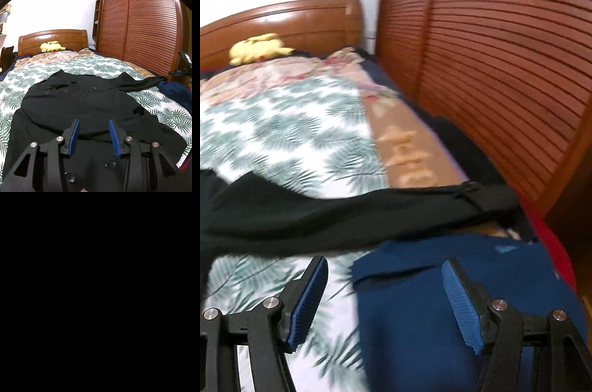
### Checking: how far is the blue garment @ 444,324 from my camera right now?
15.9 cm

### Checking: how far is point 275,82 from my camera right now?
88.7 cm

### Checking: how far is point 334,62 from my camera right now?
117.5 cm

